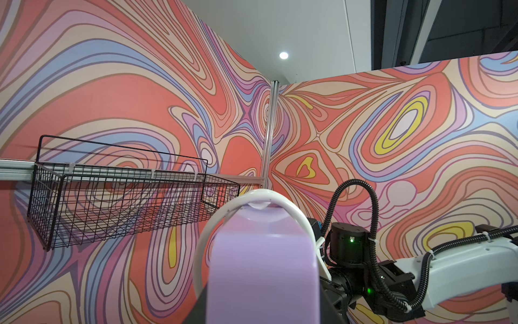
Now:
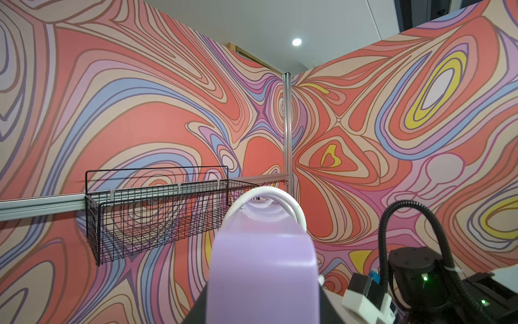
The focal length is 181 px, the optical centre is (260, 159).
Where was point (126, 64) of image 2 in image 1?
[113, 25]
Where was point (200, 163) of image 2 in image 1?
[178, 151]
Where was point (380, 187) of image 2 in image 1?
[346, 203]
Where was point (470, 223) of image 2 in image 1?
[415, 243]
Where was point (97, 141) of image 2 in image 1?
[60, 103]
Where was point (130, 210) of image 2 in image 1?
[89, 190]
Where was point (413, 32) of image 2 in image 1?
[390, 71]
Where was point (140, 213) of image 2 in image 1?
[100, 196]
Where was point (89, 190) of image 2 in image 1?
[40, 159]
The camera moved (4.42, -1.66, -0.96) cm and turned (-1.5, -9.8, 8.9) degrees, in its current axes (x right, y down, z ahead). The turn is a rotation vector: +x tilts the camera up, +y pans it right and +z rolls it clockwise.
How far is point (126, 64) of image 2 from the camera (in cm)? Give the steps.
In image 1: (113, 25)
Lens distortion: small, but non-square pixels can throw off triangulation
Depth by eye ≈ 47.4 cm
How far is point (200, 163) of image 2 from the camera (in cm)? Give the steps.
In image 1: (178, 151)
Lens distortion: small
Without the rotation = (178, 151) rotated by (1.5, 9.8, -8.9) degrees = (212, 157)
Parallax in x = 212 - 200 = 12 px
Pixels from centre = 212 - 260 = -48 px
Depth = (focal length × move right - pixels from centre × move ahead) / parallax = (181 × 4.42 - (-48) × (-0.96)) / 12 = (800.02 - 46.08) / 12 = 753.94 / 12 = 62.8 cm
